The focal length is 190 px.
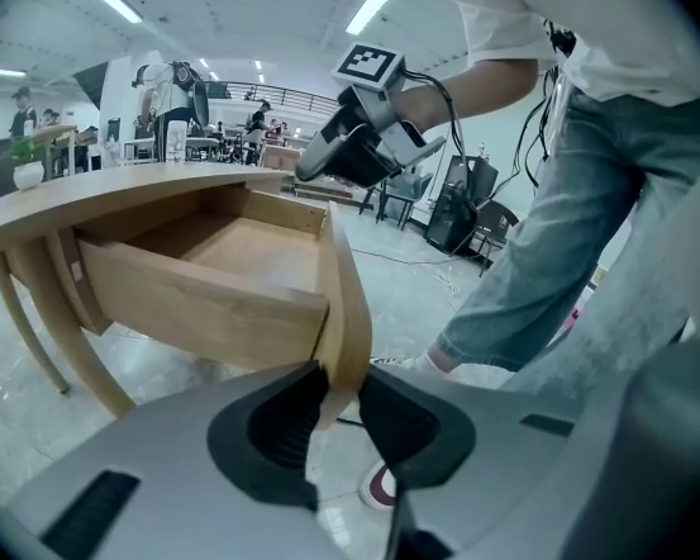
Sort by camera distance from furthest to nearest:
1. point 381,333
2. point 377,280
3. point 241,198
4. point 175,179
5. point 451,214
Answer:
point 451,214
point 377,280
point 381,333
point 241,198
point 175,179

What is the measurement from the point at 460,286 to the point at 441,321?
1.976ft

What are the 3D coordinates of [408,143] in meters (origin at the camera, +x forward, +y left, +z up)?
(0.189, -0.070, 0.159)

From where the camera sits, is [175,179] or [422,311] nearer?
[175,179]

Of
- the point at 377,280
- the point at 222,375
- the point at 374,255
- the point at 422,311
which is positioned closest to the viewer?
the point at 222,375

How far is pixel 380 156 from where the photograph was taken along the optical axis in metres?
0.228

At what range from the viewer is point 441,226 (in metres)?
2.158

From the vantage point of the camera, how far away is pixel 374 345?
0.670 metres

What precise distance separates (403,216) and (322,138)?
271.3cm

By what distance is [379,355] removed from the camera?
2.091 feet

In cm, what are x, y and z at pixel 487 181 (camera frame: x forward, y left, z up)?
(182.7, -165.3, 113.9)

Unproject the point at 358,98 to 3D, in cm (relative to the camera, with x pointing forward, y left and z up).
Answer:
(16.1, -1.3, 20.3)

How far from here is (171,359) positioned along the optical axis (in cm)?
36.5

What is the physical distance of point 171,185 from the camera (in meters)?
0.134

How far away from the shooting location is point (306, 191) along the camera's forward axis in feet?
10.387

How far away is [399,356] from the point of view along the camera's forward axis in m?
0.654

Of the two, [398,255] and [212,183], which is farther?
[398,255]

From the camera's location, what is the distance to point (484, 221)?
1825 millimetres

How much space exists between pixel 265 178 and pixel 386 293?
2.566ft

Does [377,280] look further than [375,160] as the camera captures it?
Yes

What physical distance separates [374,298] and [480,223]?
5.887 feet

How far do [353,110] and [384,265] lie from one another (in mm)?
1166

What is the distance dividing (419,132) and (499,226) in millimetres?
2214
